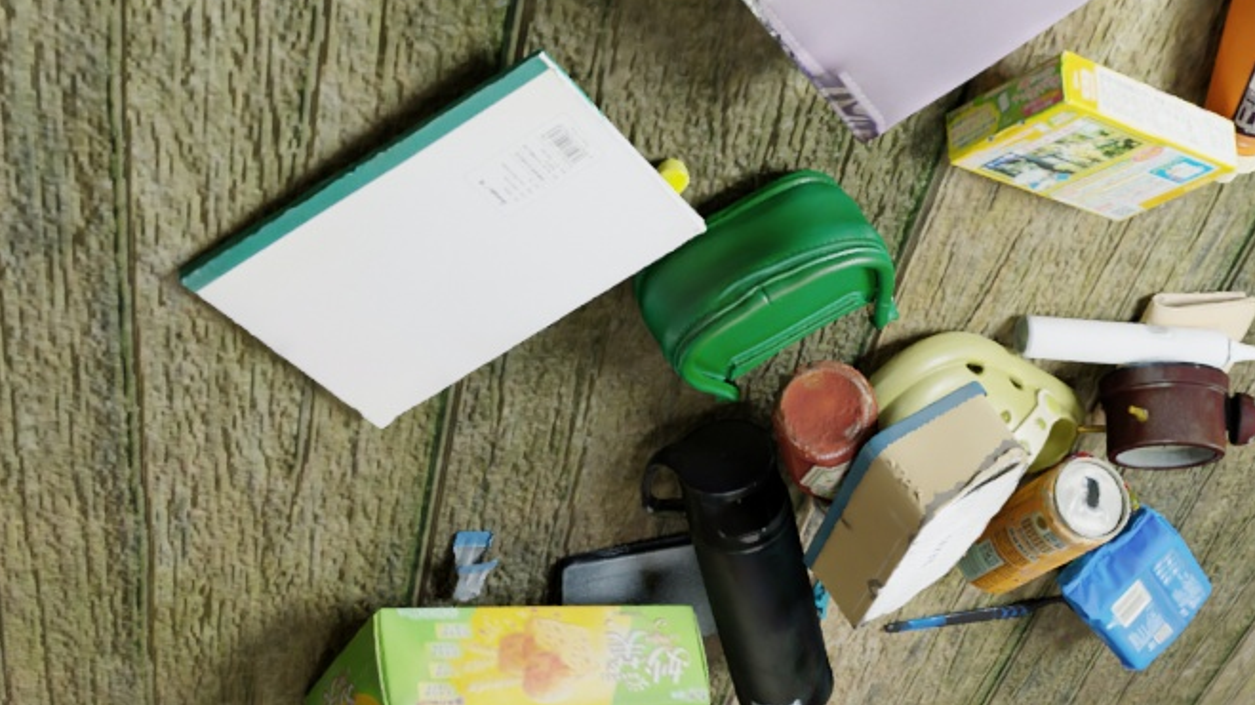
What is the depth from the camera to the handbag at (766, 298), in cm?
93.4
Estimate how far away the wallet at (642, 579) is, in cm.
114.3
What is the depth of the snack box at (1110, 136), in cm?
93.4
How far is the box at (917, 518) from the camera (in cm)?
99.3
